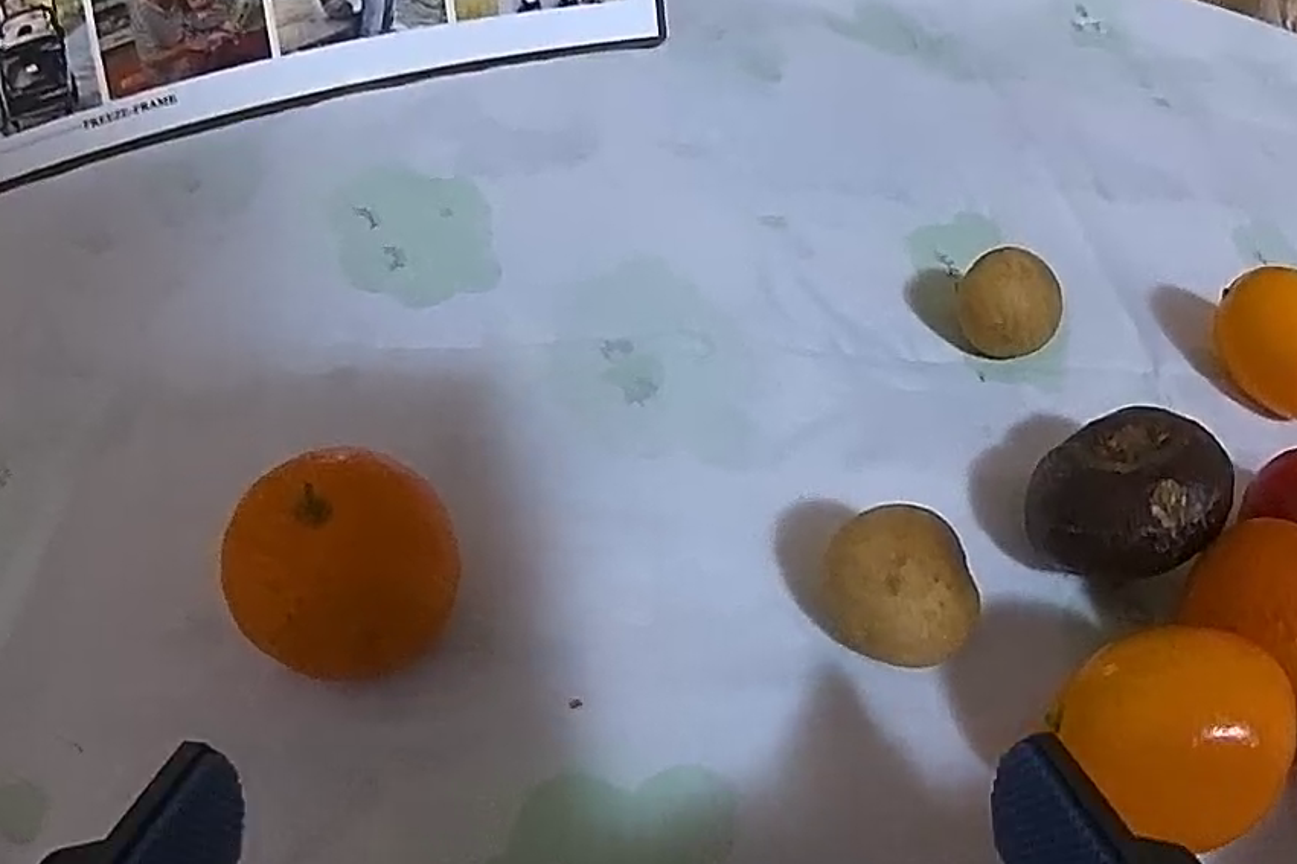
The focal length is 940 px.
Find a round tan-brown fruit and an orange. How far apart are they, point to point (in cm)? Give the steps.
Round tan-brown fruit: pixel (899, 599), depth ≈ 14.2 cm
Orange: pixel (340, 564), depth ≈ 13.4 cm
Offset across the image ≈ 8.6 cm
Depth offset = 14.2 - 13.4 = 0.8 cm
Distance = √(offset across the image² + depth offset²) = √(8.6² + 0.8²) = 8.6 cm
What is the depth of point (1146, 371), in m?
0.21
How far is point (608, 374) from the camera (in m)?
0.20
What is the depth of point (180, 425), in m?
0.19
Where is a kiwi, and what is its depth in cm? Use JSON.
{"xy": [1137, 488], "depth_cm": 14.9}
